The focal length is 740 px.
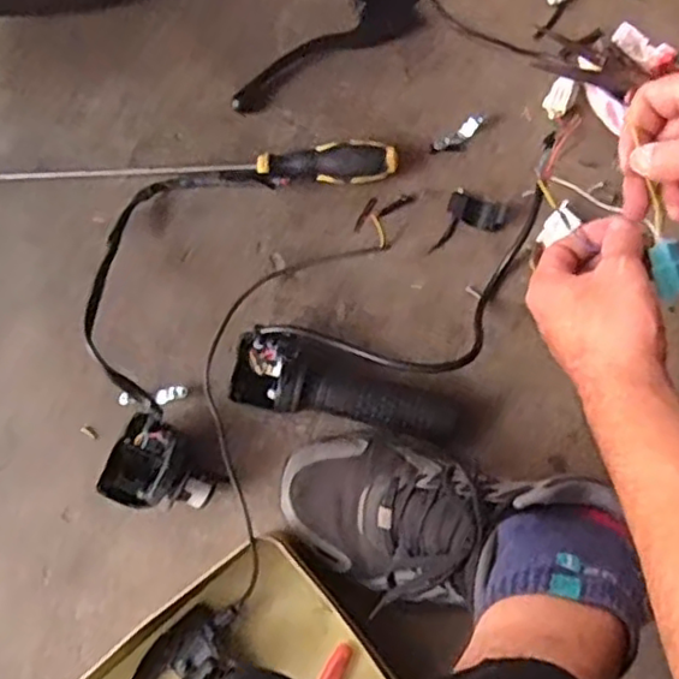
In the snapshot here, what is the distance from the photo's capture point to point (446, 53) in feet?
2.09

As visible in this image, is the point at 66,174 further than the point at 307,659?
Yes

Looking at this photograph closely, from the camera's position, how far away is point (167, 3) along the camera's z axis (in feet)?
2.14

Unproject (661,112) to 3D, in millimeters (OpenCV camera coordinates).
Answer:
(187, -132, 426)

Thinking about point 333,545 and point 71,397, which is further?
point 71,397

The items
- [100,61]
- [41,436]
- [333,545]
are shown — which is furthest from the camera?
[100,61]

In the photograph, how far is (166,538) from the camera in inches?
21.77

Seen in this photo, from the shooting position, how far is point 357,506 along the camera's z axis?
19.98 inches

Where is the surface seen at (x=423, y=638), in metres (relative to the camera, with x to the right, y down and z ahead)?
(0.060, 0.214, 0.538)

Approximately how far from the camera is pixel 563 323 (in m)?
0.41

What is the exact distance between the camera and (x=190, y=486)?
0.53m

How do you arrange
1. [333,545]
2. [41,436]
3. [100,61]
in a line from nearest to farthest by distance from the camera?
[333,545]
[41,436]
[100,61]

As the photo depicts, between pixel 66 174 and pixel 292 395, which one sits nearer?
pixel 292 395

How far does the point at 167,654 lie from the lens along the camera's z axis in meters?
0.52

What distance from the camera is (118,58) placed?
641mm

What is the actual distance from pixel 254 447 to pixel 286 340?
89 millimetres

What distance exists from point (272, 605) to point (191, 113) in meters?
0.40

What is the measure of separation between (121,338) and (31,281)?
8.5cm

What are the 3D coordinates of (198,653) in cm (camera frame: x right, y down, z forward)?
(-9.5, 21.1, 51.0)

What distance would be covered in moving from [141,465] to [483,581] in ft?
0.84

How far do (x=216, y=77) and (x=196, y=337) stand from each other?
0.745 ft

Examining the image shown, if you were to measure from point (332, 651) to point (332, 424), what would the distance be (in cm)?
15.9

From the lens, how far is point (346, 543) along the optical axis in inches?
19.96
